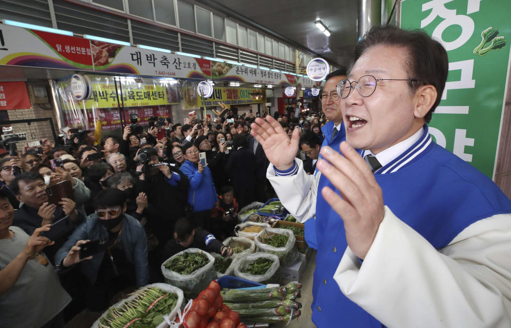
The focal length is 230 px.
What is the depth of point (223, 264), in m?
2.652
